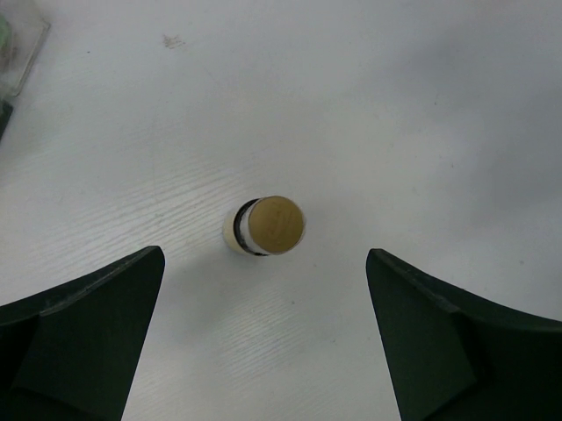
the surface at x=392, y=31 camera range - 35.5 centimeters
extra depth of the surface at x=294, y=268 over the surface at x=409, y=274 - 20.9 centimeters
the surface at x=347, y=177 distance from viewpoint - 33.4 centimeters
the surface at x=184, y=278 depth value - 29.9 centimeters
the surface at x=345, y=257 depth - 32.8 centimeters
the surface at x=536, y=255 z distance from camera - 37.0 centimeters
